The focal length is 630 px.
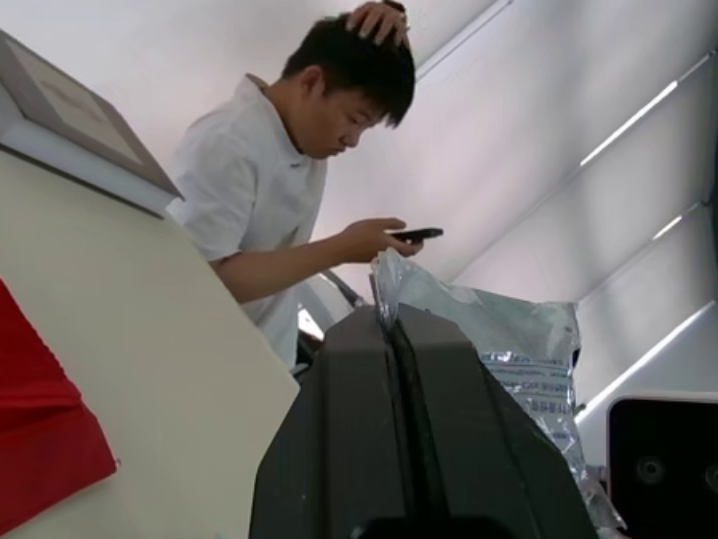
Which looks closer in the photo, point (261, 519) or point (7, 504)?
point (261, 519)

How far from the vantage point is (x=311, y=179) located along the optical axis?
1.06 m

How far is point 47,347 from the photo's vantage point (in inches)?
12.87

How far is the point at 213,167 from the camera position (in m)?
0.95

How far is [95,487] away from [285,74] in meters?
0.84

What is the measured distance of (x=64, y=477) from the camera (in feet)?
0.90

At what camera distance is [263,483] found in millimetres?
65

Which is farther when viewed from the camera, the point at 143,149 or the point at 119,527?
the point at 143,149

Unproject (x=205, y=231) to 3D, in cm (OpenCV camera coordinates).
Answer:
(-22.9, -5.7, 92.8)

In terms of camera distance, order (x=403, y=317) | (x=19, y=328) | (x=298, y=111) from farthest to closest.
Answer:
(x=298, y=111), (x=19, y=328), (x=403, y=317)

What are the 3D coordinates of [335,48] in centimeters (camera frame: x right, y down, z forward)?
(-3.7, -34.2, 96.9)

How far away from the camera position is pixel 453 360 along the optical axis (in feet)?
0.25

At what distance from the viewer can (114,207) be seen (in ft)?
2.15

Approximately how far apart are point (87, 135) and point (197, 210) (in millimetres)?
322

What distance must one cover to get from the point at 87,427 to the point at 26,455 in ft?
0.16

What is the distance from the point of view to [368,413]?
0.07 meters

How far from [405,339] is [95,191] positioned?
63.9 cm

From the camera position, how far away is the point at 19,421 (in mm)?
268

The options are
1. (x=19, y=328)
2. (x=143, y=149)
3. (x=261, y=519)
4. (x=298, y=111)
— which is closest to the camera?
(x=261, y=519)

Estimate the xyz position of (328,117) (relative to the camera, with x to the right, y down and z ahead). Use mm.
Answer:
(-49, -242, 999)

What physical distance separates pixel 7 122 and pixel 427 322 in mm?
530

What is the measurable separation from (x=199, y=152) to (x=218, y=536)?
2.321 feet

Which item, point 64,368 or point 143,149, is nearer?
point 64,368
